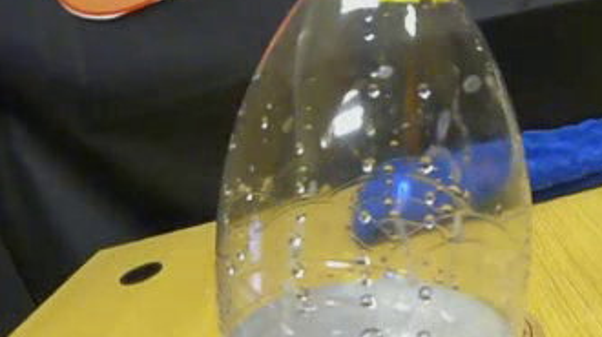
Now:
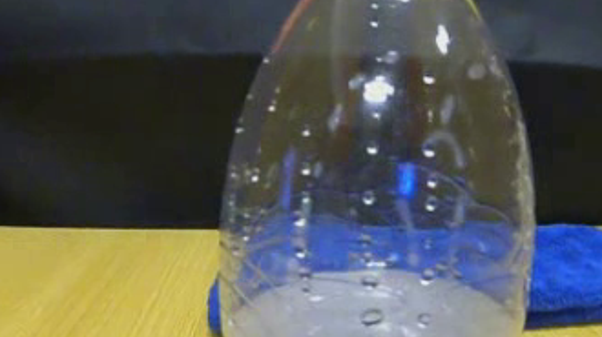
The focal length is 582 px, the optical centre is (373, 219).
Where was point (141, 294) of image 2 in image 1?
hidden
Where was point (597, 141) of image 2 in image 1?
out of view
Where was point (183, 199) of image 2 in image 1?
hidden
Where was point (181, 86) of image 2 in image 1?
hidden
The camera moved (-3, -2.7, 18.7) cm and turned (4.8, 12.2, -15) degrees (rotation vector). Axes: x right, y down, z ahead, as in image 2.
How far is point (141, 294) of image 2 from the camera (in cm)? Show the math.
Same point in image 1: hidden, so can't triangulate
Estimated depth ~ 37.5 cm
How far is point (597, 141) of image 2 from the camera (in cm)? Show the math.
Same point in image 1: out of view, so can't triangulate
Estimated depth ~ 52.3 cm
